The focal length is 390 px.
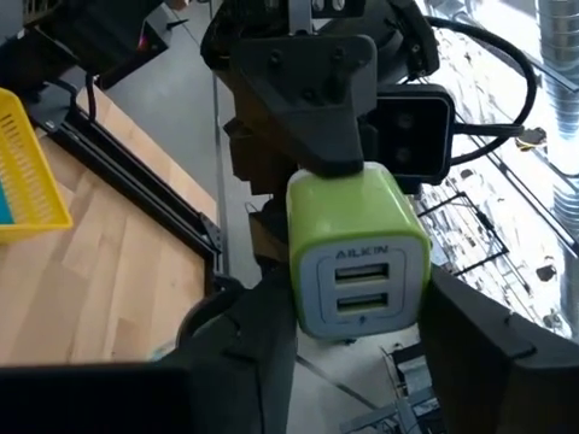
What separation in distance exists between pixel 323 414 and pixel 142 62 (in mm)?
2644

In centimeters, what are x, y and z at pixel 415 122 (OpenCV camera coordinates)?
(6.8, -5.1, 20.5)

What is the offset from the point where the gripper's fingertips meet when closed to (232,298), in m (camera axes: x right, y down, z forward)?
(-0.077, 0.064, 0.292)

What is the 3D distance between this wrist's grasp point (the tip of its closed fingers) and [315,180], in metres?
0.031

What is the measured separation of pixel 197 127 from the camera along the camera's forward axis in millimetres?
3313

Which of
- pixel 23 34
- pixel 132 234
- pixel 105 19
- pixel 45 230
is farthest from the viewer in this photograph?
pixel 132 234

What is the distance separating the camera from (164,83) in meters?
3.147

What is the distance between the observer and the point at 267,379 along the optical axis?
0.219ft

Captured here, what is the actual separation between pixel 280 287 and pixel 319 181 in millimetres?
35

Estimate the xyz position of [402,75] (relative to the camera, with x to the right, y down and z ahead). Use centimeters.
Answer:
(7.7, -9.6, 25.8)

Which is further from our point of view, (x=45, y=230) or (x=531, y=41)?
(x=531, y=41)

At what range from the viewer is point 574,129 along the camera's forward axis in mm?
2974

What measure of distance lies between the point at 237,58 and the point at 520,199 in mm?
4327

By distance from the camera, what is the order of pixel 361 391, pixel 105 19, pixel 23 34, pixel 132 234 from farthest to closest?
pixel 361 391, pixel 132 234, pixel 23 34, pixel 105 19

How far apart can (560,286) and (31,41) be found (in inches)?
181.77

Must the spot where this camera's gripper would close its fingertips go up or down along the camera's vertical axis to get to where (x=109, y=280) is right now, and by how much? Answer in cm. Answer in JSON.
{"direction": "down", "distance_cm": 5.7}

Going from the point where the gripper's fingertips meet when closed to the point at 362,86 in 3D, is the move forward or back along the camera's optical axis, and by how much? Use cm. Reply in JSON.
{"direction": "forward", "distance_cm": 5.7}

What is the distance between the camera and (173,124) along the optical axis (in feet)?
9.535

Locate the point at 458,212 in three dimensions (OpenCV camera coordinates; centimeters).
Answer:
(179.9, -4.5, 399.7)

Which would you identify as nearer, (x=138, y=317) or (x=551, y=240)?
(x=138, y=317)

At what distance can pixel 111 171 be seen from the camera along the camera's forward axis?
0.570 metres

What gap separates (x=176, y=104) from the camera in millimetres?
3157

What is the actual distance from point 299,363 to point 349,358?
118.0 cm

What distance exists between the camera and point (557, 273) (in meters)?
3.769

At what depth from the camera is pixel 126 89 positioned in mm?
2529

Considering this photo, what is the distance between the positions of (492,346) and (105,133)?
627 mm
